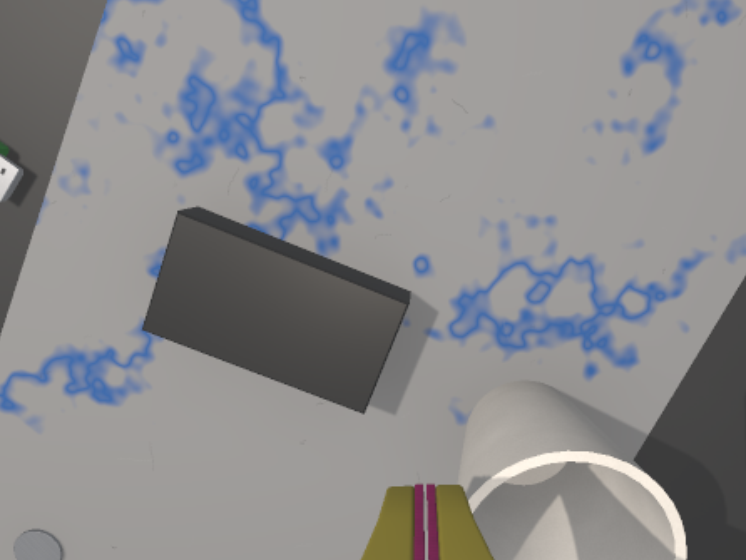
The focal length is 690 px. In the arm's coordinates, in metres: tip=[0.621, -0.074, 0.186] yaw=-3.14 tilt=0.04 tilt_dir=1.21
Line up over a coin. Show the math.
Coin: at (37, 550)
Where the gripper would land: (426, 353)
Error right in the image ≈ -0.163 m
Error up in the image ≈ -0.082 m
Image right, in the arm's axes = (cos(yaw), sin(yaw)) = (cos(-3.14), sin(-3.14)) = (-1.000, -0.002)
Image up, in the arm's axes = (-sin(yaw), cos(yaw)) = (0.002, -1.000)
Move = error right * image right + error up * image up = -0.163 * (-1.000, -0.002) + (-0.082) * (0.002, -1.000) = (0.163, 0.082) m
New position = tip + move = (0.621, -0.074) + (0.163, 0.082) = (0.784, 0.008) m
Length of the move = sqrt(0.163^2 + 0.082^2) = 0.182 m
Lined up to begin with (within 0.02 m)? 0.182 >= 0.02, so no
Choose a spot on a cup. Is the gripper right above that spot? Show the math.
Cup: at (569, 520)
Where the gripper would land: (426, 353)
Error right in the image ≈ 0.050 m
Error up in the image ≈ -0.053 m
Image right, in the arm's axes = (cos(yaw), sin(yaw)) = (cos(-3.14), sin(-3.14)) = (-1.000, -0.002)
Image up, in the arm's axes = (-sin(yaw), cos(yaw)) = (0.002, -1.000)
Move = error right * image right + error up * image up = 0.050 * (-1.000, -0.002) + (-0.053) * (0.002, -1.000) = (-0.050, 0.053) m
New position = tip + move = (0.621, -0.074) + (-0.050, 0.053) = (0.571, -0.021) m
Length of the move = sqrt((-0.050)^2 + 0.053^2) = 0.073 m
Lined up (within 0.02 m)? 0.073 >= 0.02, so no
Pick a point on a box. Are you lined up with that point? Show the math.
Box: at (275, 308)
Where the gripper would land: (426, 353)
Error right in the image ≈ -0.052 m
Error up in the image ≈ 0.024 m
Image right, in the arm's axes = (cos(yaw), sin(yaw)) = (cos(-3.14), sin(-3.14)) = (-1.000, -0.002)
Image up, in the arm's axes = (-sin(yaw), cos(yaw)) = (0.002, -1.000)
Move = error right * image right + error up * image up = -0.052 * (-1.000, -0.002) + 0.024 * (0.002, -1.000) = (0.052, -0.024) m
New position = tip + move = (0.621, -0.074) + (0.052, -0.024) = (0.673, -0.098) m
Length of the move = sqrt(0.052^2 + (-0.024)^2) = 0.057 m
Lined up (within 0.02 m)? 0.057 >= 0.02, so no
